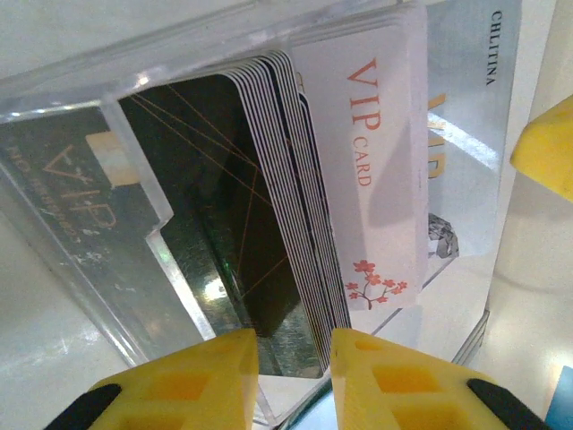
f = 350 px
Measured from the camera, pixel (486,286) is 56.3 cm away.
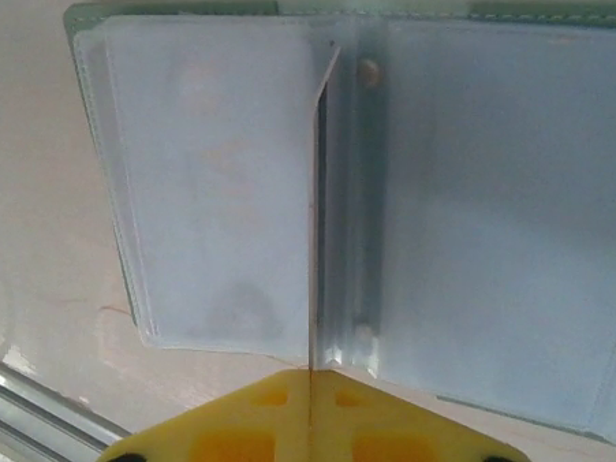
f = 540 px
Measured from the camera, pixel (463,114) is 10.9 cm away.
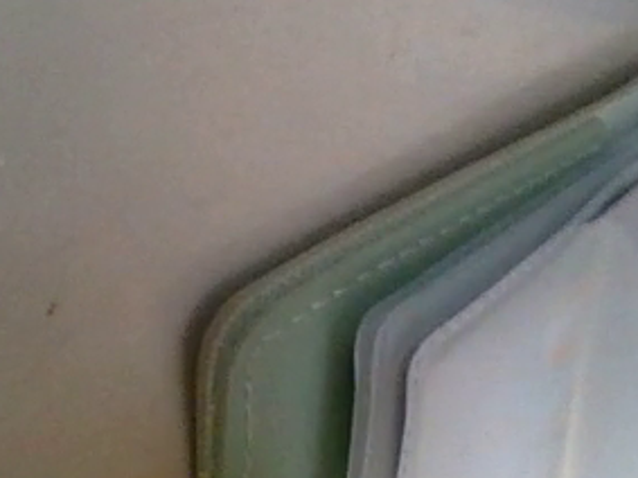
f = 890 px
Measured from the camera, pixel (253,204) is 6.6 cm away.
